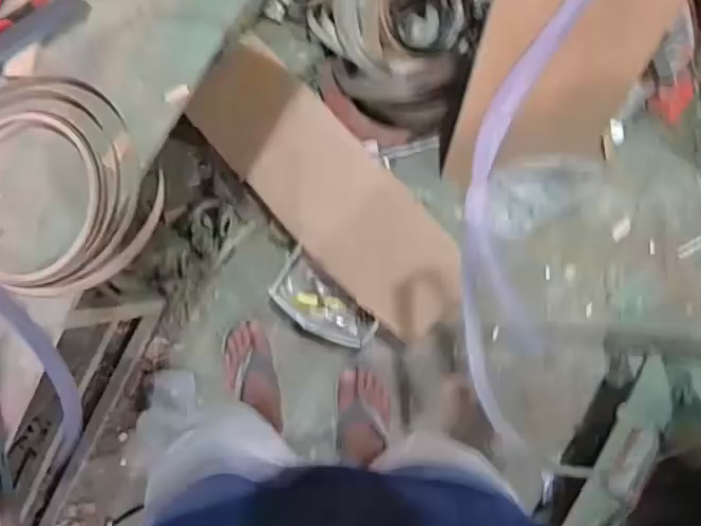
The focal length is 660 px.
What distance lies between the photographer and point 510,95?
1.949 feet

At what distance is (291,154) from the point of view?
123.6 centimetres

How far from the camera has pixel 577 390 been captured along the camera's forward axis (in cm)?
140.9

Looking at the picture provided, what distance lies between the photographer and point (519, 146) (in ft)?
4.358

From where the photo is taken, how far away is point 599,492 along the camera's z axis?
1.133m

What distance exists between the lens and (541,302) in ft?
4.643

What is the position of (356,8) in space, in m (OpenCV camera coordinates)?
(0.013, -0.505, 1.233)

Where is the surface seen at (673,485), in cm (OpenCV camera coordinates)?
(58.8, 43.5, 106.0)

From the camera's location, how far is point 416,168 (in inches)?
54.82

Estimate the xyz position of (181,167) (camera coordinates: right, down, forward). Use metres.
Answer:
(-0.368, -0.203, 1.381)

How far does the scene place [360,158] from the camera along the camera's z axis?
50.02 inches

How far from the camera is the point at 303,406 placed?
1.336 m
